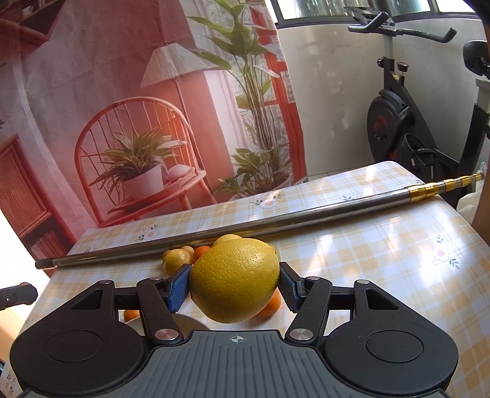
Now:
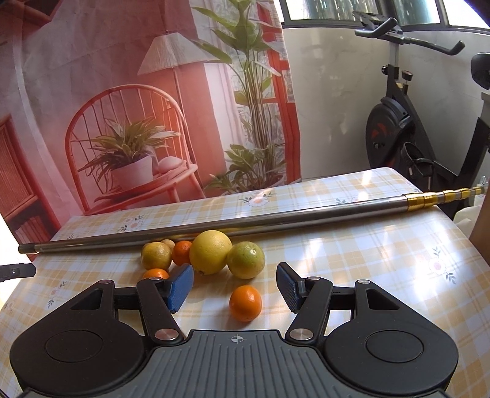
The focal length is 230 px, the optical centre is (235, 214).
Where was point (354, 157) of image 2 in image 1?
[358, 151]
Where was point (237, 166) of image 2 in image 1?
[244, 169]
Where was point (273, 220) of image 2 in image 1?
[285, 221]
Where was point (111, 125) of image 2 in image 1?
[118, 139]
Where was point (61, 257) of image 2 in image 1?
[80, 270]
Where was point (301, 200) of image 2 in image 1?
[310, 199]
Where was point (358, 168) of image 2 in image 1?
[362, 161]
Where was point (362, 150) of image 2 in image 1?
[365, 144]
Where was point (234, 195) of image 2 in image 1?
[245, 199]
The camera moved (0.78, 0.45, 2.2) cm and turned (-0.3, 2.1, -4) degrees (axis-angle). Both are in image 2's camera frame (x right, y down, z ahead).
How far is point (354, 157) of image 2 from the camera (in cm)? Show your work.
Same point in image 1: (358, 151)
Lens distortion: too large to triangulate
Depth: about 131.4 cm
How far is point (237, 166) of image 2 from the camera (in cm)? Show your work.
Same point in image 1: (244, 169)
Lens distortion: small
Corrected for the turn = (244, 169) rotated by (0.3, -2.1, 4) degrees = (239, 168)
Shift in x = 239 - 237 = 2 px, too small to triangulate
Depth: about 87.9 cm
